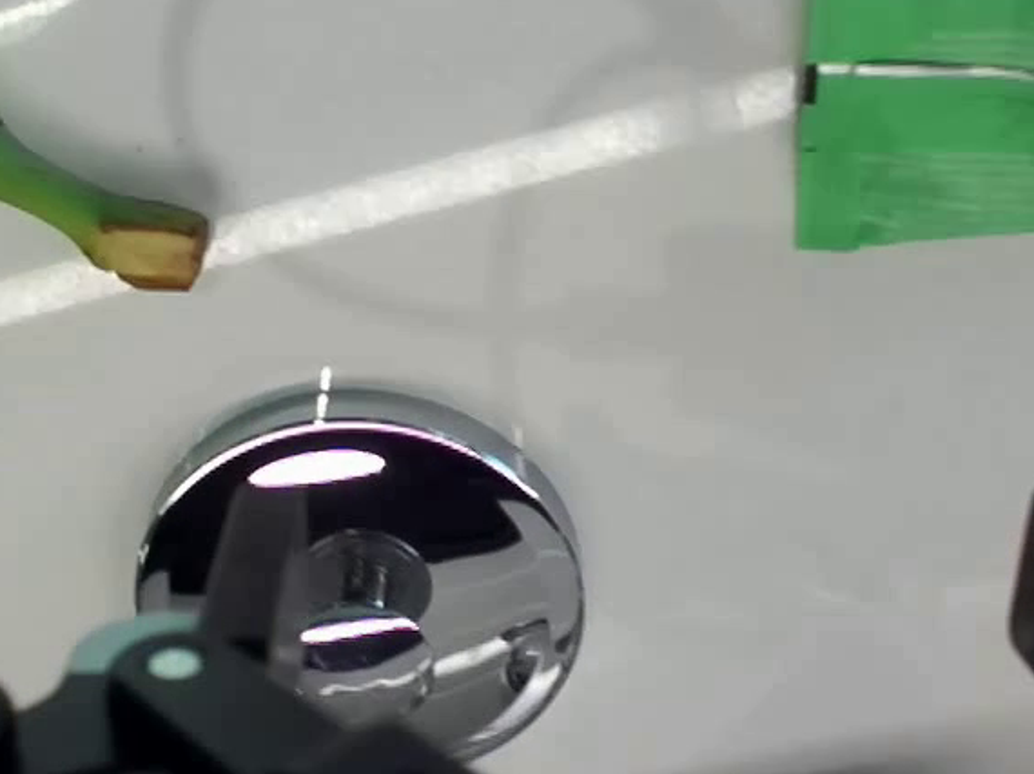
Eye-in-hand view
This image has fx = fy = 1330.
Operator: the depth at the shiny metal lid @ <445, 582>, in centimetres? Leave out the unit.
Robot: 37.1
